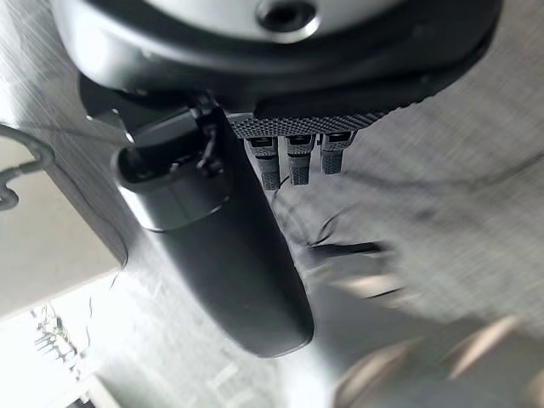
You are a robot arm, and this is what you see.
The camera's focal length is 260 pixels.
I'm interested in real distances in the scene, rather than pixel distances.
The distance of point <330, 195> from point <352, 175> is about 78mm.
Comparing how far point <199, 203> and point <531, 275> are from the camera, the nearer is point <199, 203>.
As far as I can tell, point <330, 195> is 660mm from the camera.
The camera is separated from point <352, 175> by 612mm.
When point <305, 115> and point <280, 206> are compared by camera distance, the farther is point <280, 206>.
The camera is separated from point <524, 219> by 474mm.
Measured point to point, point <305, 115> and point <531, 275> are 675mm apart.
